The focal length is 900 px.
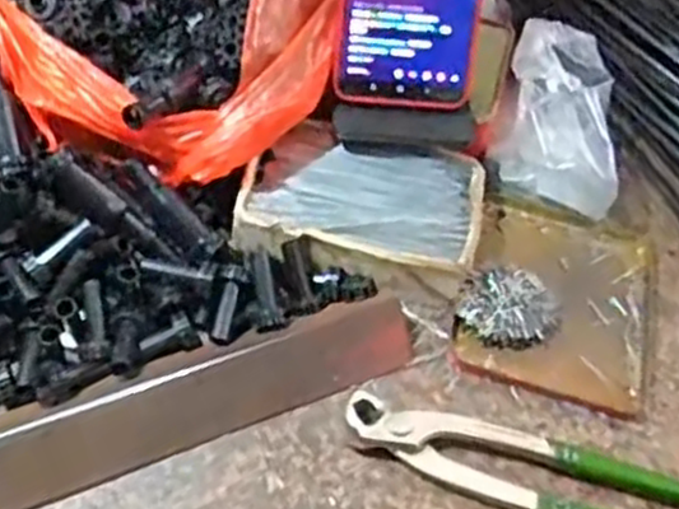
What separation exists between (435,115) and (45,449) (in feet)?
0.88

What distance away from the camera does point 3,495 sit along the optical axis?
39.8cm

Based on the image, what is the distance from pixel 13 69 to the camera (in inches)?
17.57

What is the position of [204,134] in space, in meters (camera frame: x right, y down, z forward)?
(-0.071, -0.063, 0.459)

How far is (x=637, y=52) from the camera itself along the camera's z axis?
1.910 feet

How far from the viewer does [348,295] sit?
18.63 inches

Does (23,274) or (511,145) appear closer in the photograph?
(23,274)

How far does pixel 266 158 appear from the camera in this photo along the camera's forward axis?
50.3cm

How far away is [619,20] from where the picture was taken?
589 mm

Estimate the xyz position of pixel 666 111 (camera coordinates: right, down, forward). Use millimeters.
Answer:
(207, -92, 574)

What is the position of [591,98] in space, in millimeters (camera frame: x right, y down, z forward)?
(143, -90, 513)

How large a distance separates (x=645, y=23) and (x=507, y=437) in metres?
0.31

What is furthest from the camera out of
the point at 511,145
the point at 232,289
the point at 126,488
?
the point at 511,145

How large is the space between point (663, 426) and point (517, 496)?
91 millimetres

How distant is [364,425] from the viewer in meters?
0.43

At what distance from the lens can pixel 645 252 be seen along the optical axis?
1.767ft

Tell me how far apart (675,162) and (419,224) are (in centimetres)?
18.7

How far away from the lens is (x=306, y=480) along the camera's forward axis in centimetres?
42.6

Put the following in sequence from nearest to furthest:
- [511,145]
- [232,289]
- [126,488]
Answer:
[126,488] < [232,289] < [511,145]

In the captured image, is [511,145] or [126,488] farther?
[511,145]

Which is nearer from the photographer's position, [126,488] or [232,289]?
[126,488]

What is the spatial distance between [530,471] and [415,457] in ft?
0.18

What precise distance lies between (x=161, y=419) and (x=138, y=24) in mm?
207
